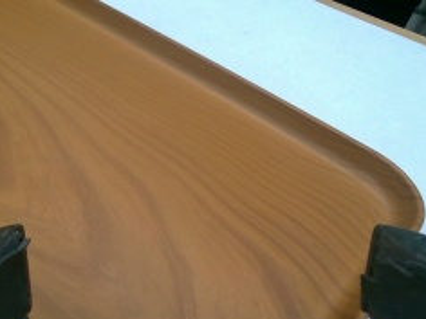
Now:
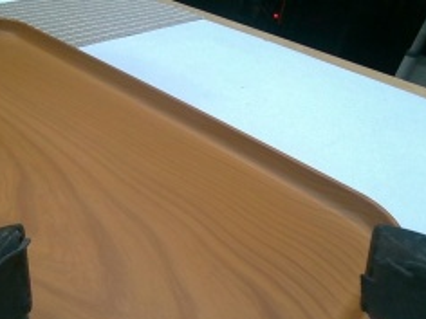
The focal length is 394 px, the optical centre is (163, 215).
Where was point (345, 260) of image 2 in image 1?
[355, 223]
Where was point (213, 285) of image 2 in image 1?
[211, 248]
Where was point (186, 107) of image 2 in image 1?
[185, 50]
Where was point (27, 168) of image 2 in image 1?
[4, 112]
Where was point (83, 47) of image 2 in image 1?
out of view
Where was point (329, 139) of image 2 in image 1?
[339, 92]
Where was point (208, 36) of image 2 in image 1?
out of view
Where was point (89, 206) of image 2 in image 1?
[73, 156]
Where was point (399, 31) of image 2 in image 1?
out of view
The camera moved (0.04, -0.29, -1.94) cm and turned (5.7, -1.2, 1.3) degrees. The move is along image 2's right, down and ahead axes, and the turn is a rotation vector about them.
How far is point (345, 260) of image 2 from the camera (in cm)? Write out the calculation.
In image 1: (355, 223)
Lens distortion: small
With the camera's turn undone = (355, 223) rotated by (-5.7, 1.2, -1.3) degrees = (367, 258)
Parallax in x = 367 - 345 = 22 px
Pixels from centre = 367 - 163 = 204 px
Depth = (focal length * move right - pixels from centre * move ahead) / parallax = (394 * 0.04 - 204 * (-1.94)) / 22 = (15.76 - (-395.76)) / 22 = 411.52 / 22 = 18.7 cm
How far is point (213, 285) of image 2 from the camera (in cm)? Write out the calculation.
In image 1: (211, 248)
Lens distortion: small
With the camera's turn undone = (211, 248) rotated by (-5.7, 1.2, -1.3) degrees = (221, 287)
Parallax in x = 221 - 213 = 8 px, too small to triangulate
Depth: about 16.4 cm
